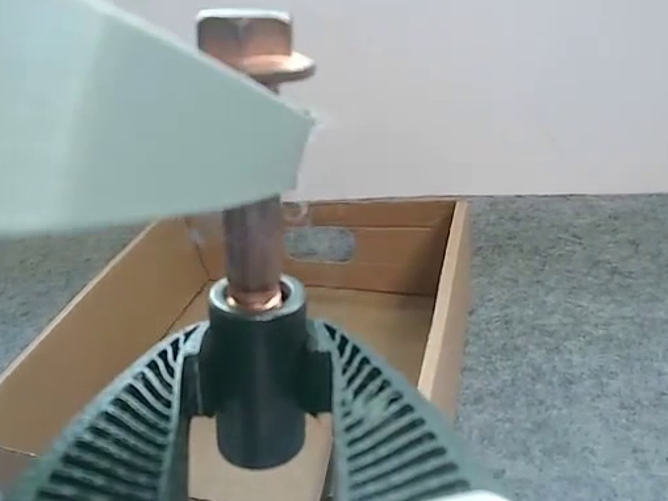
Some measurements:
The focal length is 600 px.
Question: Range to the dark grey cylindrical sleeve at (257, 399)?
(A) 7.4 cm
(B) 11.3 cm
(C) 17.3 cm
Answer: B

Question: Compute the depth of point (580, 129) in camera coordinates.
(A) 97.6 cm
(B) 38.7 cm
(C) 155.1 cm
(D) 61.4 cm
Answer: B

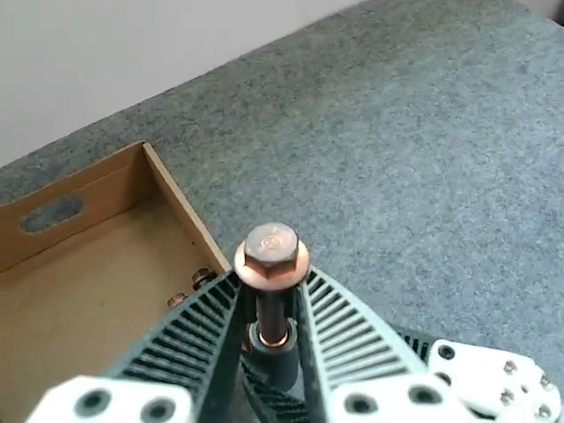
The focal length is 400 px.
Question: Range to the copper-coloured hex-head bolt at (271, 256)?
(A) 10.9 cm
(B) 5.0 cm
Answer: A

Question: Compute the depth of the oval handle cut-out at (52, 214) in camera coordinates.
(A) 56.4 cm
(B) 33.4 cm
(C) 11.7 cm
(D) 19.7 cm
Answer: B

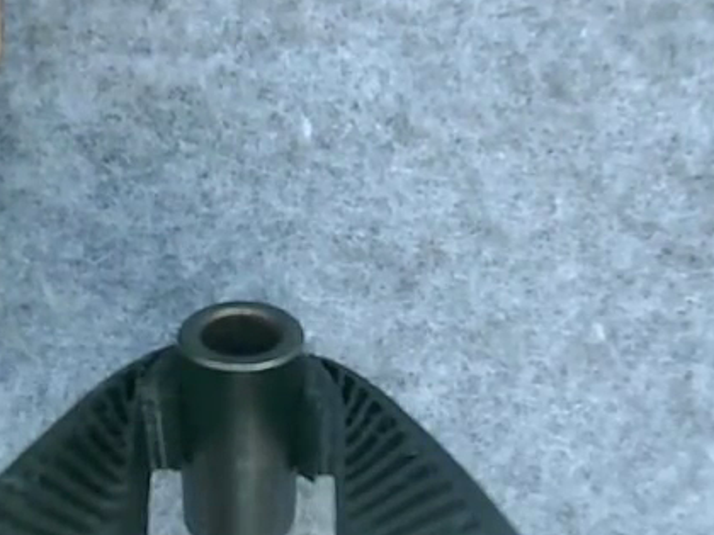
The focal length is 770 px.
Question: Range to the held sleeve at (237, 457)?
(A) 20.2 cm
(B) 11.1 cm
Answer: B

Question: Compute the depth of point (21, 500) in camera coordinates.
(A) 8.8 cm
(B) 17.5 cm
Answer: A

